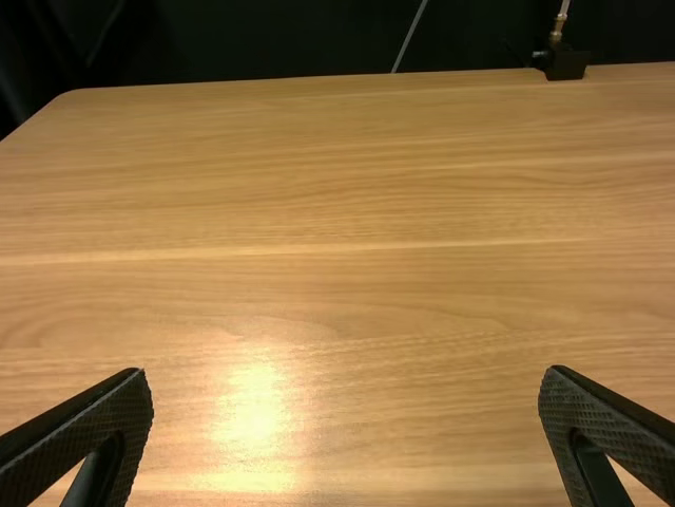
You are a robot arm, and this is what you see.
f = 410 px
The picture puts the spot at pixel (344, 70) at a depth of 0.614 meters.
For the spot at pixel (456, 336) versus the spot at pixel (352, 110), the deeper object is the spot at pixel (352, 110).
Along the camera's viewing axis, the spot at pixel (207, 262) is 0.308 meters out.
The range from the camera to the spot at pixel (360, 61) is 0.607 meters.
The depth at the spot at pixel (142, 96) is 0.545 meters.
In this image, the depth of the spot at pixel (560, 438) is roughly 0.075 meters.
